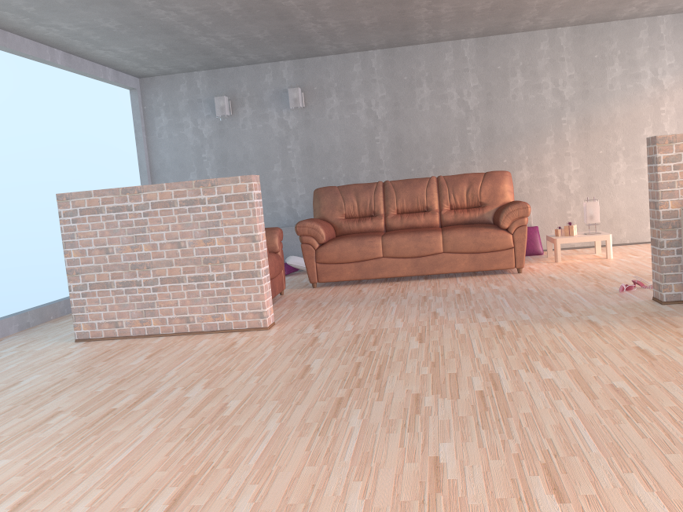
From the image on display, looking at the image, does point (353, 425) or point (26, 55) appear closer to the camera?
point (353, 425)

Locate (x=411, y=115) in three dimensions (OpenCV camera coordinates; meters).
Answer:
(0.81, -1.63, 8.06)

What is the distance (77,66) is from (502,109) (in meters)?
4.57

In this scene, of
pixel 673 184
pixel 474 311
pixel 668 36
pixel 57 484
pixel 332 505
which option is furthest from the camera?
pixel 668 36

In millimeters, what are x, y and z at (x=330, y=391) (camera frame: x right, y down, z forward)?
(-50, 613, 3141)

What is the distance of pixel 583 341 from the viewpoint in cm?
365

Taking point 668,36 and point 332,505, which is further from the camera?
point 668,36

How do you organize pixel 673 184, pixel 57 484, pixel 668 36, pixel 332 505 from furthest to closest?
pixel 668 36
pixel 673 184
pixel 57 484
pixel 332 505

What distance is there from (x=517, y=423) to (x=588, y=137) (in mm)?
6053

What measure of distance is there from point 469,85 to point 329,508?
671 centimetres

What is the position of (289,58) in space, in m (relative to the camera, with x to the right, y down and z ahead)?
(-0.60, -2.28, 8.08)

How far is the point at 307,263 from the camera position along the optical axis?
261 inches

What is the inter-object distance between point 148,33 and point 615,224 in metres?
5.35

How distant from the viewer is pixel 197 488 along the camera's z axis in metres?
2.20

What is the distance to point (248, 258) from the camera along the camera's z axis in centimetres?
472

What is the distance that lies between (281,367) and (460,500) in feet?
6.01

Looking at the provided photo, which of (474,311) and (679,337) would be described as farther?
(474,311)

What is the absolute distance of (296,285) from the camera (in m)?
6.99

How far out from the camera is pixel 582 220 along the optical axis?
26.0 ft

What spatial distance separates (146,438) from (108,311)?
7.77 feet

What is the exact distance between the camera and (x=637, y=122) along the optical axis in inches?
306

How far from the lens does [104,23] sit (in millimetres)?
5879

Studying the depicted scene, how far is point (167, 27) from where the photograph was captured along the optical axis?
6175 mm
